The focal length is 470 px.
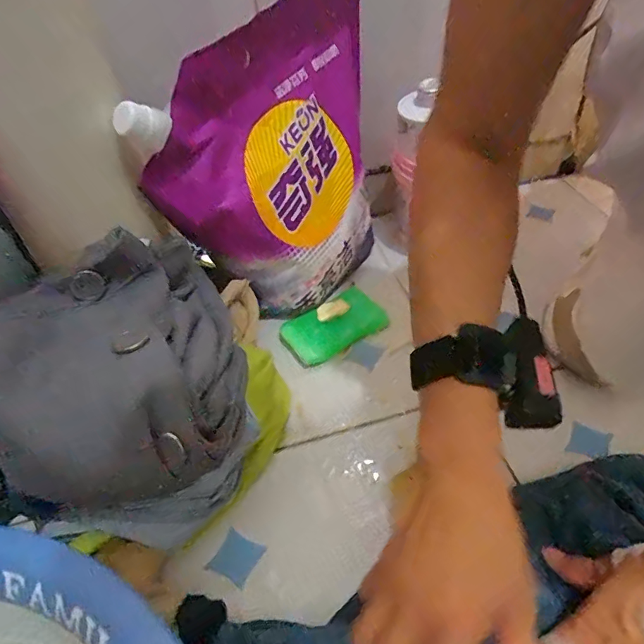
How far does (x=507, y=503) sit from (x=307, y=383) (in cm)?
22.0

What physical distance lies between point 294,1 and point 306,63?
5.4cm

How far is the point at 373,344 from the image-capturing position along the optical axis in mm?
474

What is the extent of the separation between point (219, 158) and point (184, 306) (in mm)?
121

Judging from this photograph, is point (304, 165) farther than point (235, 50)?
Yes

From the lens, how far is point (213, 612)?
0.995ft

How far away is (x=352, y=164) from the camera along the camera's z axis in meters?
0.48

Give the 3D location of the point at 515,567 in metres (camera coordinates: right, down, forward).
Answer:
(0.104, 0.132, 0.252)

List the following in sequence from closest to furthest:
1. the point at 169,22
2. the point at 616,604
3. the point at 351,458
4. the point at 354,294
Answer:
the point at 616,604 < the point at 169,22 < the point at 351,458 < the point at 354,294

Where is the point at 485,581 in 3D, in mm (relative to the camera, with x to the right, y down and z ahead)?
(87, 138, 250)

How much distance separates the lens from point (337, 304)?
494 mm

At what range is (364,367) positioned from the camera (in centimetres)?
46.0

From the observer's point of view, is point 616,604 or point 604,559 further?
point 604,559

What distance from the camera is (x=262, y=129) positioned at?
405mm

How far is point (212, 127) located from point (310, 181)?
0.11 m

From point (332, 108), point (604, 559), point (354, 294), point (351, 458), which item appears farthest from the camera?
point (354, 294)

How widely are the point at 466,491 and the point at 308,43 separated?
0.37 metres

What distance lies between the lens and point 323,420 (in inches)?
16.77

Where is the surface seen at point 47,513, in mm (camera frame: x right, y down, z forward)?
(-186, 130, 328)

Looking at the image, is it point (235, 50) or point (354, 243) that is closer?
point (235, 50)

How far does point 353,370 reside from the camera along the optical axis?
457mm

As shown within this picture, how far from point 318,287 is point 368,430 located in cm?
15.5

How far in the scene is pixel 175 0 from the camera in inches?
12.77
